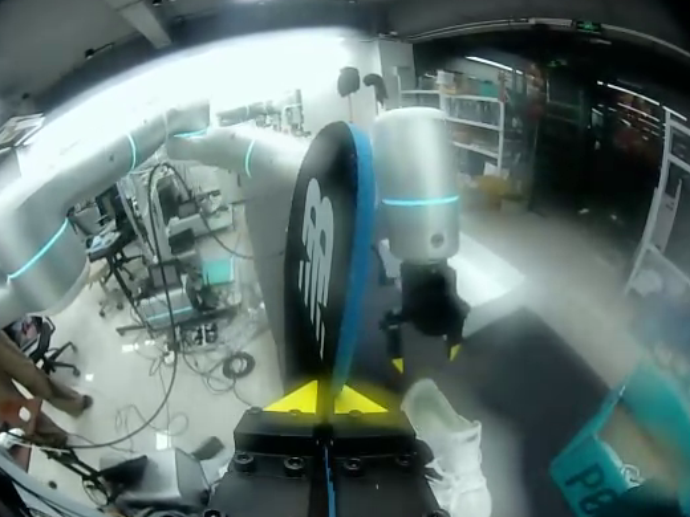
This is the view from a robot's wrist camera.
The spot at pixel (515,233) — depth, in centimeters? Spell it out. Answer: two hundred sixty-nine centimetres
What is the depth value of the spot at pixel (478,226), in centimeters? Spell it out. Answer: two hundred eighty-nine centimetres
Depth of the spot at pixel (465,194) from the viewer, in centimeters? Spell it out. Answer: three hundred centimetres
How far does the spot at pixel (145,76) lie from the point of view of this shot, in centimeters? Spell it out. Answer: two hundred seventy-two centimetres
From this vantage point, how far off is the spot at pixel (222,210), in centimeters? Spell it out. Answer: three hundred fifty-three centimetres
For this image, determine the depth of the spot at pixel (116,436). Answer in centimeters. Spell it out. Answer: ninety-six centimetres
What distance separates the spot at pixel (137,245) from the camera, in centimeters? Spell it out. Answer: two hundred ninety-three centimetres
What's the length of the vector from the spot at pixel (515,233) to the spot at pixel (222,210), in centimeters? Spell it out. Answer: three hundred sixty-six centimetres
